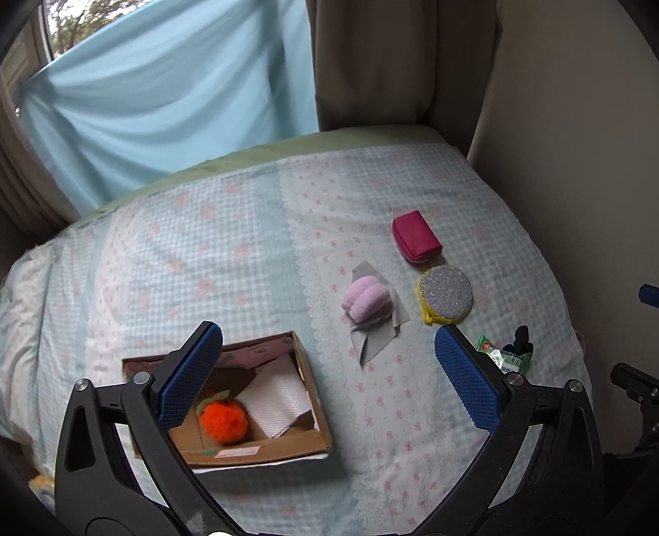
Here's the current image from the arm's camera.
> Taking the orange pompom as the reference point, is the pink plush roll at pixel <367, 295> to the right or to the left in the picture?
right
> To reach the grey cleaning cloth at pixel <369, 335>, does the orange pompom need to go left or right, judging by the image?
right
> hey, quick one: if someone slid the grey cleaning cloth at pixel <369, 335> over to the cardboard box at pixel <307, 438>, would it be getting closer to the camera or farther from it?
closer
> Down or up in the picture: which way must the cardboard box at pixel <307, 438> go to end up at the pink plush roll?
up
